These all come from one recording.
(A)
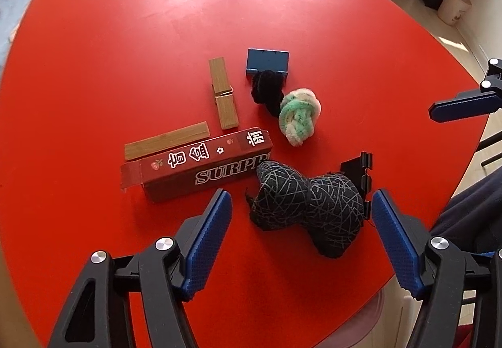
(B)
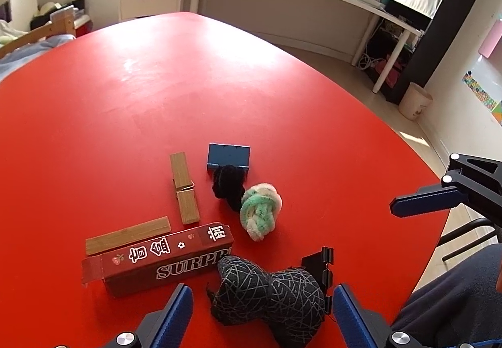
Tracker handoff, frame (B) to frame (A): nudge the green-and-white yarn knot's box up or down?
up
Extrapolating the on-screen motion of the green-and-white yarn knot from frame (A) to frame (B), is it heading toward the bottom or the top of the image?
the bottom
